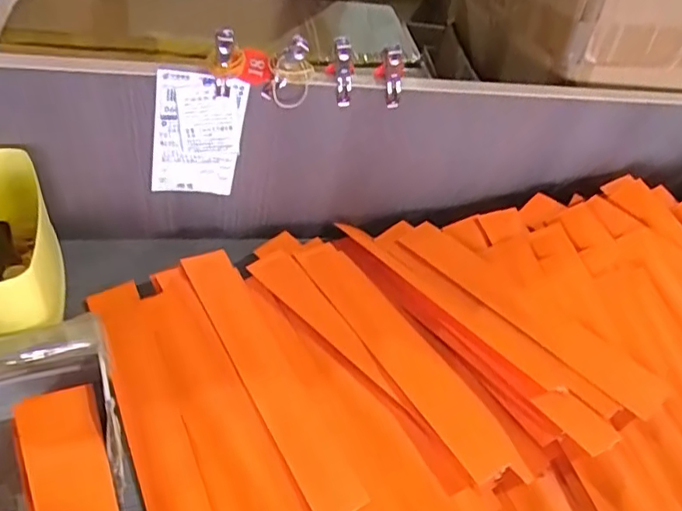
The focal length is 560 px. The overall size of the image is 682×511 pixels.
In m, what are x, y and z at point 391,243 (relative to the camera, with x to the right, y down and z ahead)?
(0.055, -0.013, 0.603)

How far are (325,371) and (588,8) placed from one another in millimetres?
421

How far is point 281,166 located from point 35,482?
33.4 centimetres

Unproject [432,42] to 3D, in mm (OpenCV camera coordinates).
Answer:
(144, -335, 884)

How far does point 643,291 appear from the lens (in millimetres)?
528

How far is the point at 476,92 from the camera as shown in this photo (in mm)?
533

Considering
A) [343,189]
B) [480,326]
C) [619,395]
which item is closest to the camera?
[619,395]

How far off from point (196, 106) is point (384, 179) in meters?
0.210

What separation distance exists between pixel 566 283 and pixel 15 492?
50.3 centimetres

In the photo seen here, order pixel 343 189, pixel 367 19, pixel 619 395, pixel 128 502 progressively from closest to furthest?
pixel 128 502, pixel 619 395, pixel 343 189, pixel 367 19

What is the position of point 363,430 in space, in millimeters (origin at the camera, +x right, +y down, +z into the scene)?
(19, 145, 466)

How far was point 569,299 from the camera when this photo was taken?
537 mm

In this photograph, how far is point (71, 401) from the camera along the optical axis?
1.384ft

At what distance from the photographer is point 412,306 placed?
54.1 cm

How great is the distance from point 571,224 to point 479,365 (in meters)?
0.194

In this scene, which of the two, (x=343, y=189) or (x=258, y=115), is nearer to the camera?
(x=258, y=115)

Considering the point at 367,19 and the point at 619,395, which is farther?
the point at 367,19

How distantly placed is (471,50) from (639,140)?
0.868 feet

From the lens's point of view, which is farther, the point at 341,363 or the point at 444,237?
the point at 444,237

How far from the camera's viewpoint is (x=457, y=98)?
1.753 feet

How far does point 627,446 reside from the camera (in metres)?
0.448

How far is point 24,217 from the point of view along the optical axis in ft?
1.765

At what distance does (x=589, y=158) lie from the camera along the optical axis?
614mm
